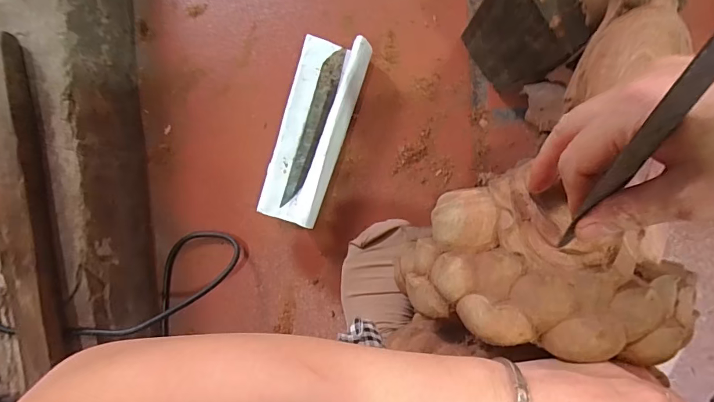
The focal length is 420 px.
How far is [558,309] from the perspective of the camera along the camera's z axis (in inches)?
9.35

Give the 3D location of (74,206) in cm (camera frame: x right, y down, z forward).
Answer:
(-29.7, 0.6, 43.8)

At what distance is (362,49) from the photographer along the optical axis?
0.44m

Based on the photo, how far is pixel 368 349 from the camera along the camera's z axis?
225 mm

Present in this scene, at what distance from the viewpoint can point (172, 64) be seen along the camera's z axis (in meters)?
0.54

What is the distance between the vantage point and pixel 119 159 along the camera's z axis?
1.629ft

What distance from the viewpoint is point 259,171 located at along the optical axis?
509mm

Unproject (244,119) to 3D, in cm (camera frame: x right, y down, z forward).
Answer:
(-13.9, -10.1, 51.7)

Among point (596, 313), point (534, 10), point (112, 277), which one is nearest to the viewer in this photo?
point (596, 313)

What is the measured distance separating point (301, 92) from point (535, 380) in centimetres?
37.3

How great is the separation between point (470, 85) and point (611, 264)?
279 millimetres

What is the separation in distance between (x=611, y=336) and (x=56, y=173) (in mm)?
518

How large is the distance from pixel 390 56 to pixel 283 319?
33.3 centimetres

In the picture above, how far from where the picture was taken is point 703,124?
0.16m

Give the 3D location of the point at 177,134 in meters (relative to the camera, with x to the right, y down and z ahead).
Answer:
(-0.228, -0.085, 0.528)

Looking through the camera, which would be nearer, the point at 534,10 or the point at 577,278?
the point at 577,278

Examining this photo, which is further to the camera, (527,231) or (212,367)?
(527,231)

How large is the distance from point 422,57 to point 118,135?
37.2cm

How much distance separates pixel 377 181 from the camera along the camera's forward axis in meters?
0.48

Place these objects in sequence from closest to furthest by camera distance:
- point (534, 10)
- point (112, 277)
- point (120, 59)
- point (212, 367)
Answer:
point (212, 367) → point (534, 10) → point (112, 277) → point (120, 59)

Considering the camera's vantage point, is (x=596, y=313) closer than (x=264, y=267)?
Yes

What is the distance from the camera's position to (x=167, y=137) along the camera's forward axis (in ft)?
1.73

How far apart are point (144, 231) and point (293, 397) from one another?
40.4 cm
